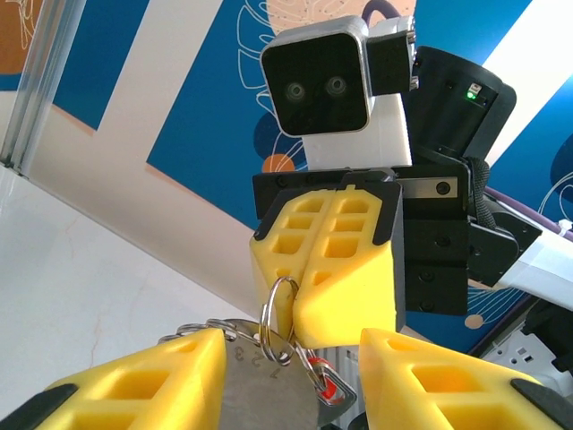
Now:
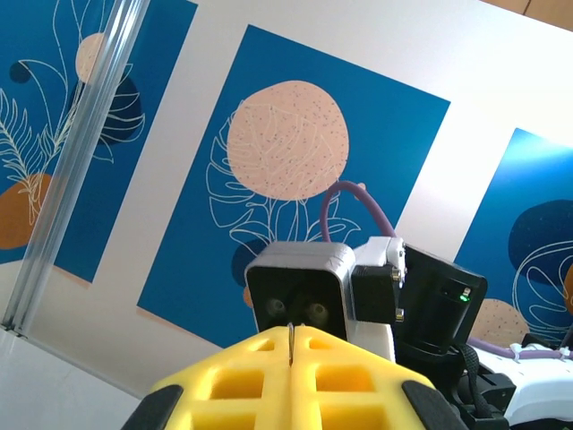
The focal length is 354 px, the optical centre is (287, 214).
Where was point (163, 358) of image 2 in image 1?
[171, 219]
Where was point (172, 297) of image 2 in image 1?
[185, 159]
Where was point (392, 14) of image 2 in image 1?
out of view
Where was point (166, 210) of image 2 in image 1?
[185, 58]
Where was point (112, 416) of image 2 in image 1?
[123, 265]
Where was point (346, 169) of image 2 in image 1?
hidden
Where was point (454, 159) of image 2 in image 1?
[532, 50]
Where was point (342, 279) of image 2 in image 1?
moved
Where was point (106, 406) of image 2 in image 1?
[116, 255]
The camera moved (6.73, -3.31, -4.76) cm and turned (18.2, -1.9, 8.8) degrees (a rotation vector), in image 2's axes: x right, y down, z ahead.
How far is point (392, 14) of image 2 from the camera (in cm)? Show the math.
Match in image 1: out of view, so can't triangulate
Depth by eye ≈ 65.5 cm
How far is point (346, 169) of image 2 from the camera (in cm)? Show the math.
Match in image 1: hidden, so can't triangulate
Depth by eye ≈ 67.4 cm
